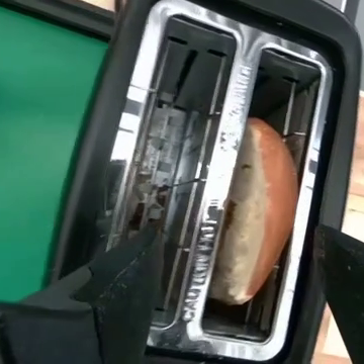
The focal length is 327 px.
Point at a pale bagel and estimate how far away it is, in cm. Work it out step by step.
Location: (263, 206)
Opposite edges: (241, 304), (277, 133)
Apparent size = √((277 - 241)² + (304 - 133)²) = 175 px
Actual size ≈ 8.1 cm
Distance = focal length × actual size / apparent size = 327 × 8.1 / 175 = 15.1 cm
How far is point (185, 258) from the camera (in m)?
0.143
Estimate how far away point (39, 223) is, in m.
0.273
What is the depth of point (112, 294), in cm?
6.6
